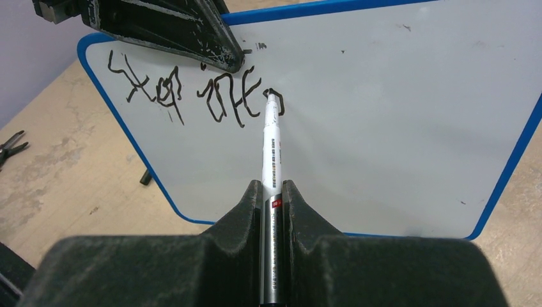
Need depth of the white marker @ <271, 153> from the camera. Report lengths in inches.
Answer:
The distance between the lens and the white marker @ <271, 153> is 5.9 in.
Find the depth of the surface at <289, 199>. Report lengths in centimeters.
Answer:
From where the picture was taken, the surface at <289, 199> is about 11.4 cm away.
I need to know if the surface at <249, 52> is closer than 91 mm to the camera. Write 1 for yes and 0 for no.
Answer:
0
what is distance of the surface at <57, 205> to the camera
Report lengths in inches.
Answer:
The z-distance from the camera to the surface at <57, 205> is 15.7 in.
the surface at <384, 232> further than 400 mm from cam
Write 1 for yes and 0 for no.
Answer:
0
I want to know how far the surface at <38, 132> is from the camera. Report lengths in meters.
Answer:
The distance between the lens and the surface at <38, 132> is 0.503 m.
